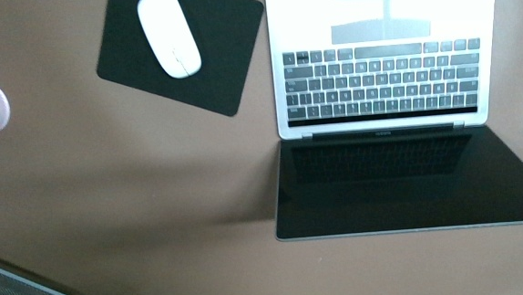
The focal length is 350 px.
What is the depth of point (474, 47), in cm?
48.2
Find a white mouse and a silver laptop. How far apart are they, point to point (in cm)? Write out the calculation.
White mouse: pixel (160, 15), depth ≈ 46.1 cm
Silver laptop: pixel (381, 50), depth ≈ 48.4 cm
Offset in the image plane ≈ 29.8 cm
Depth offset = 48.4 - 46.1 = 2.3 cm
Total distance = √(offset in the image plane² + depth offset²) = √(29.8² + 2.3²) = 29.9 cm
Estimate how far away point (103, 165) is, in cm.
53.7
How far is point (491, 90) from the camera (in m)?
0.503
